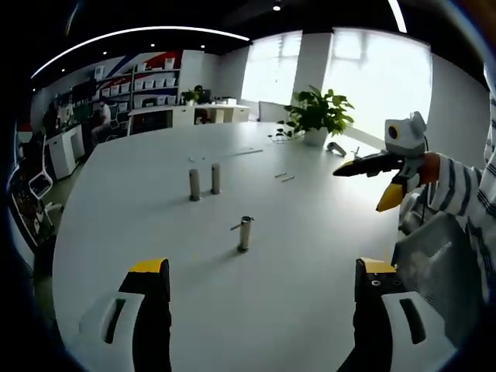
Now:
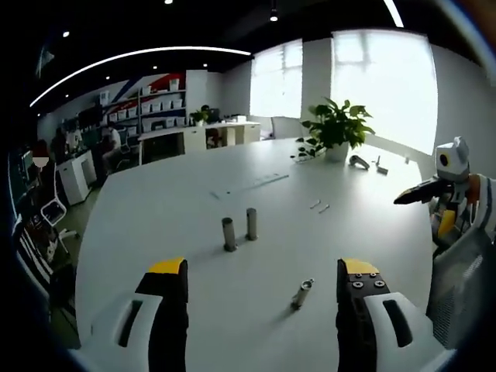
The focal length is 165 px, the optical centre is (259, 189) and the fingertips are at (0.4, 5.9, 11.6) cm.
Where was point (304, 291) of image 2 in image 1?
[246, 227]
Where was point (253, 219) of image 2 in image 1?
[216, 173]
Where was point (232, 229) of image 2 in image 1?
[198, 181]
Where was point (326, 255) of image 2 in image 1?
[281, 213]
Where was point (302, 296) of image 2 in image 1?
[245, 235]
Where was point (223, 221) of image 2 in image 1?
[190, 173]
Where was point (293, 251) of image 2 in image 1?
[250, 206]
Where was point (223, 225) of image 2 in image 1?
[190, 177]
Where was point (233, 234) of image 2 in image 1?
[198, 185]
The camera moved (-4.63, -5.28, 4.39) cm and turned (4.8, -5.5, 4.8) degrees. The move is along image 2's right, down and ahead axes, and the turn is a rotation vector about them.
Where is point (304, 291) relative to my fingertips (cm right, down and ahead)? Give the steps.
In image 1: (246, 227)
Lens distortion: too large to triangulate
Estimated depth ≈ 16.2 cm
Right of the camera ≈ 5.4 cm
Down from the camera ≈ 12.1 cm
Offset = (right, down, depth) - fingertips = (5.4, 12.1, 16.2) - (0.4, 5.9, 11.6) = (5.0, 6.2, 4.6) cm
Would closing now pinch that exact spot? no
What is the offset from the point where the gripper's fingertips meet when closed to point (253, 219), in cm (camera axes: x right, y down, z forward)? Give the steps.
In image 1: (216, 173)
Lens distortion: small
With the camera's turn undone = (216, 173) rotated by (-4.8, 5.5, -4.8) degrees = (232, 190)
Parallax in y = 190 - 219 = -29 px
Pixels from centre = 190 - 189 = 1 px
Depth = (focal length × move down - pixels from centre × move ahead) / parallax = (165 × (-5.28) - 1 × 4.39) / (-29) = (-871.2 - 4.39) / (-29) = -875.59 / (-29) = 30.2 cm
Right of the camera = (x - centre x) × depth / focal length = (253 - 259) × 30.2 / 165 = -1.1 cm
Down from the camera = (y - centre y) × depth / focal length = (219 - 189) × 30.2 / 165 = 5.5 cm
Offset = (right, down, depth) - fingertips = (-1.1, 5.5, 30.2) - (0.4, 5.9, 11.6) = (-1.5, -0.4, 18.6) cm
Would closing now pinch that exact spot? no
